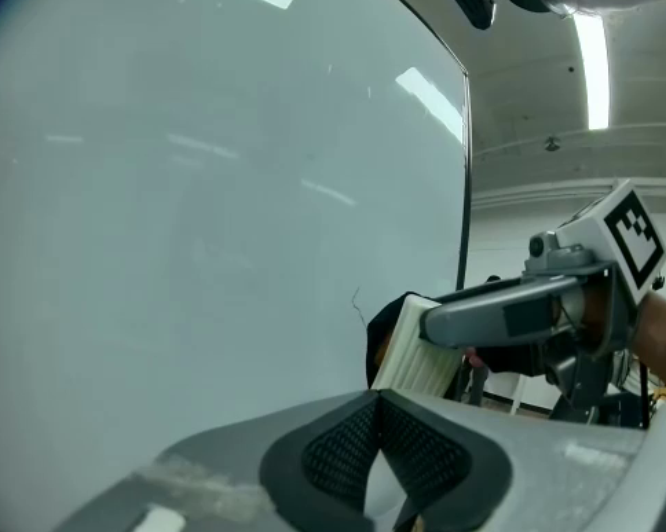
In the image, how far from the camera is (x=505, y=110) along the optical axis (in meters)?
1.492

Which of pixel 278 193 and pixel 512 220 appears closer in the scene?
pixel 278 193

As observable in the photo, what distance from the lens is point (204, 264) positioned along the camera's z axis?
127mm

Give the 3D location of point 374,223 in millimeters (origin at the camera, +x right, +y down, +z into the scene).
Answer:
(39, -41, 194)

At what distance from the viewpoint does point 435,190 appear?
24.3 cm

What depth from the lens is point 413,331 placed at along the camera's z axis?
0.128m

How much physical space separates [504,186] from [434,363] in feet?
9.664

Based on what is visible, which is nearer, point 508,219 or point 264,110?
point 264,110

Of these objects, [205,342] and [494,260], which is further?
[494,260]

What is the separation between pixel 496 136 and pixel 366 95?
2736 mm

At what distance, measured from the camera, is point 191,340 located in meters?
0.121

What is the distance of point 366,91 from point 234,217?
19.2cm

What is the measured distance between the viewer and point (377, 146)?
0.196 meters

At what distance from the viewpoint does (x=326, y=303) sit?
16.9cm

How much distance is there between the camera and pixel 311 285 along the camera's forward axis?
163 millimetres

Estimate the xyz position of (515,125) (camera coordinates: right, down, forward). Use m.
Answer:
(1.924, -1.631, 1.531)

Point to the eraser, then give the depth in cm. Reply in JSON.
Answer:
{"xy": [407, 347], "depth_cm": 12.8}

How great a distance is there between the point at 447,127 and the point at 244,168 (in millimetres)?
312
